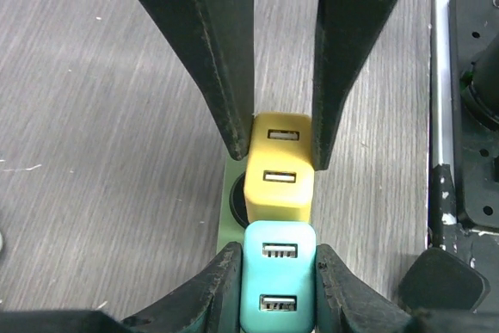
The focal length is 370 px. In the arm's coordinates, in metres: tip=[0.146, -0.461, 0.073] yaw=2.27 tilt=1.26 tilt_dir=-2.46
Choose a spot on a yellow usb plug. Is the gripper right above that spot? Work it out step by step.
Yellow usb plug: pixel (280, 172)
Where the gripper would land: (275, 253)
Gap right in the image ≈ 0.000 m
Gap up in the image ≈ 0.025 m
Image right, in the arm's axes = (cos(yaw), sin(yaw)) = (cos(2.27), sin(2.27)) = (-0.644, 0.765)
Image up, in the arm's axes = (-sin(yaw), cos(yaw)) = (-0.765, -0.644)
Move = gap right * image right + gap up * image up = 0.000 * (-0.644, 0.765) + 0.025 * (-0.765, -0.644) = (-0.019, -0.016) m
Target = tip + move = (0.146, -0.461) + (-0.019, -0.016) = (0.127, -0.477) m
Distance to move = sqrt((-0.019)^2 + (-0.016)^2) = 0.025 m
Lined up (within 0.02 m)? 0.025 >= 0.02, so no
